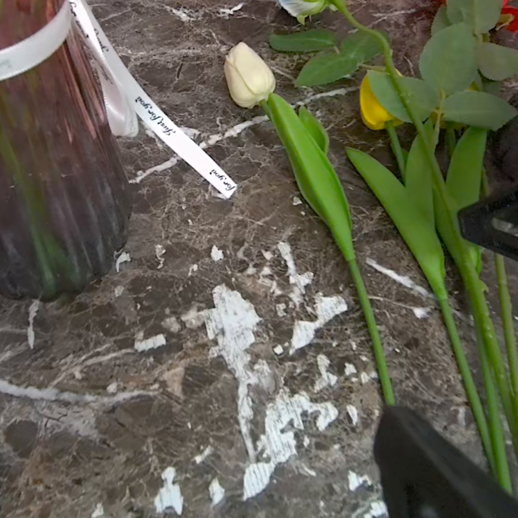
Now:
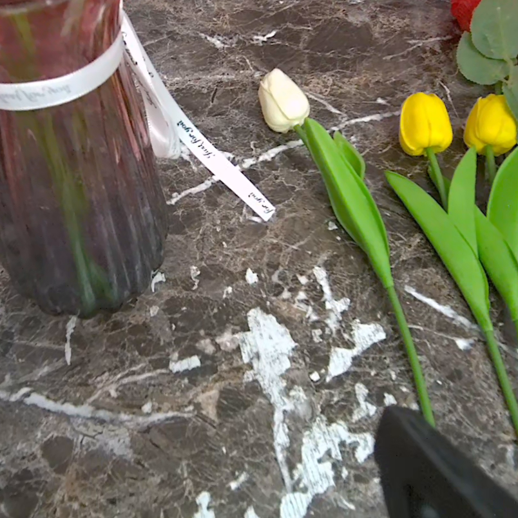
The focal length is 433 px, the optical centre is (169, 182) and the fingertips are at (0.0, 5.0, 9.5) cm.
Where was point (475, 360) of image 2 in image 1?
[431, 328]
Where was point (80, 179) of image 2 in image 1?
[31, 159]
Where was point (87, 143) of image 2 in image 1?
[35, 121]
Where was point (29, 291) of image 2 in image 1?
out of view
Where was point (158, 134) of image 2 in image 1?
[115, 111]
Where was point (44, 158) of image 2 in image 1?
out of view
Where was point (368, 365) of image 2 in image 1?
[330, 337]
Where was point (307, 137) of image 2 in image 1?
[272, 112]
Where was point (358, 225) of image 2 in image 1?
[321, 200]
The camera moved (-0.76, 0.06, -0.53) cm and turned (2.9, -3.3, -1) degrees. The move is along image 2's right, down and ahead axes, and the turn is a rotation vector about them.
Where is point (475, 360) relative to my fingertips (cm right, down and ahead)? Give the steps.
In image 1: (431, 328)
Lens distortion: small
Without the rotation = (431, 328) rotated by (-2.9, 3.3, 1) degrees = (469, 364)
Disparity in x = 469 − 475 = -6 px, too small to triangulate
Depth by eye ≈ 26.1 cm
Right of the camera ≈ 18.5 cm
Down from the camera ≈ 10.0 cm
From the fingertips = (right, down, depth) − fingertips = (18.5, 10.0, 26.1) − (0.0, 5.0, 9.5) = (18.5, 5.0, 16.6) cm
Between the fingers? no
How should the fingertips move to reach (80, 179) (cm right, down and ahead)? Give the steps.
In image 1: (31, 159)
Lens distortion: small
Without the rotation = (31, 159) rotated by (-2.9, 3.3, 1) degrees = (58, 179)
Disparity in x = 58 − 80 = -22 px
Pixels from centre = 58 − 169 = -111 px
Depth = (focal length × move right − pixels from centre × move ahead) / disparity = (433 × (-0.76) − (-111) × (-0.53)) / (-22) = (-329.08 − 58.83) / (-22) = -387.91 / (-22) = 17.6 cm
Right of the camera = (x − centre x) × depth / focal length = (80 − 169) × 17.6 / 433 = -3.6 cm
Down from the camera = (y − centre y) × depth / focal length = (179 − 182) × 17.6 / 433 = -0.1 cm
From the fingertips = (right, down, depth) − fingertips = (-3.6, -0.1, 17.6) − (0.0, 5.0, 9.5) = (-3.6, -5.1, 8.1) cm
Between the fingers? no
